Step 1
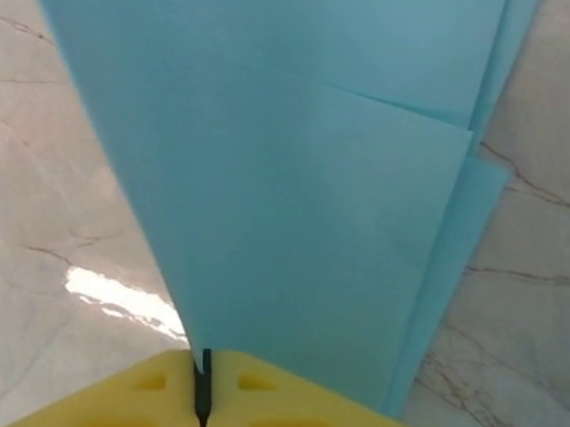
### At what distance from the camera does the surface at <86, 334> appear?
about 0.12 metres

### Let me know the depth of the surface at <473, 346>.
about 0.10 metres

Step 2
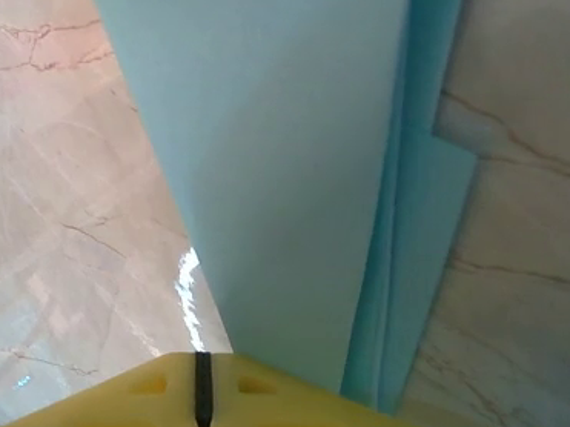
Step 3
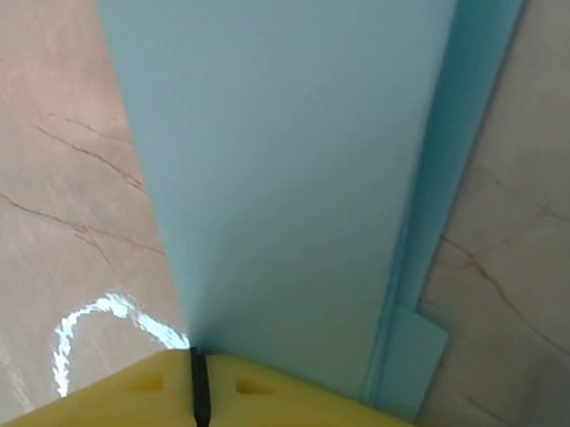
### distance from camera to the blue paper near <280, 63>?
about 0.07 metres

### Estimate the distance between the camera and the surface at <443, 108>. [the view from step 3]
about 0.06 metres

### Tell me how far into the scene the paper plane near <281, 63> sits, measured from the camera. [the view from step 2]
about 0.06 metres

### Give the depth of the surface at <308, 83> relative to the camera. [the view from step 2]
about 0.06 metres

